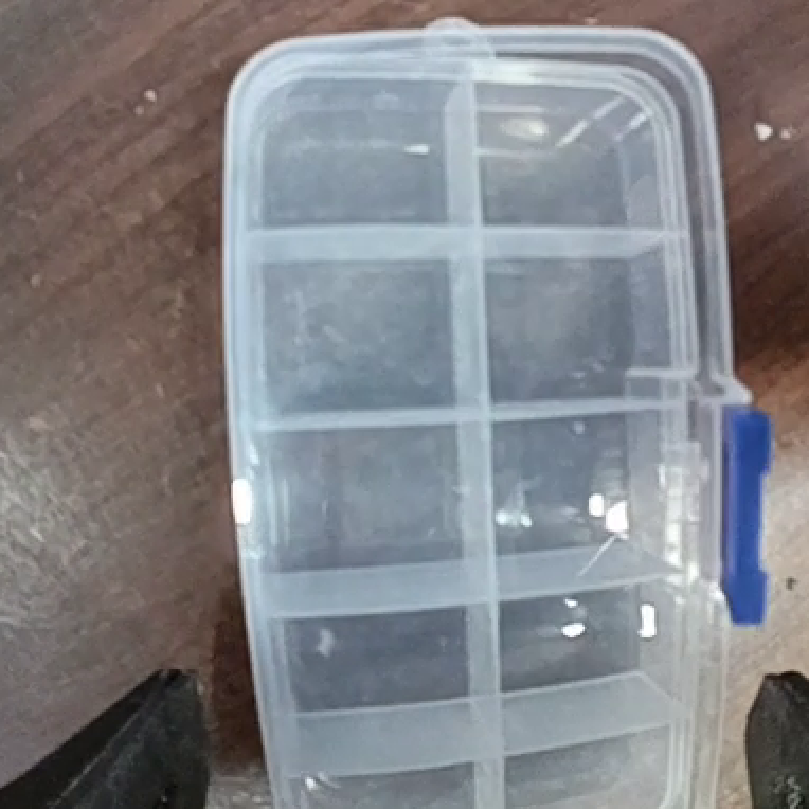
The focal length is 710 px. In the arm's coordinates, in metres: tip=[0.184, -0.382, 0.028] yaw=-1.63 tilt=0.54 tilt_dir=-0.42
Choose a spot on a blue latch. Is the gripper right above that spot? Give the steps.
Blue latch: pixel (746, 572)
Spot straight below the gripper: (458, 679)
Error right in the image ≈ 0.028 m
Error up in the image ≈ 0.026 m
Image right, in the arm's axes = (cos(yaw), sin(yaw)) = (cos(-1.63), sin(-1.63)) = (-0.059, -0.998)
Image up, in the arm's axes = (-sin(yaw), cos(yaw)) = (0.998, -0.059)
Move = error right × image right + error up × image up = 0.028 × (-0.059, -0.998) + 0.026 × (0.998, -0.059) = (0.024, -0.029) m
Goal = tip + move = (0.184, -0.382) + (0.024, -0.029) = (0.208, -0.411) m
Length of the move = √(0.024² + (-0.029)²) = 0.038 m
Lined up (within 0.02 m)? 0.038 ≥ 0.02, so no
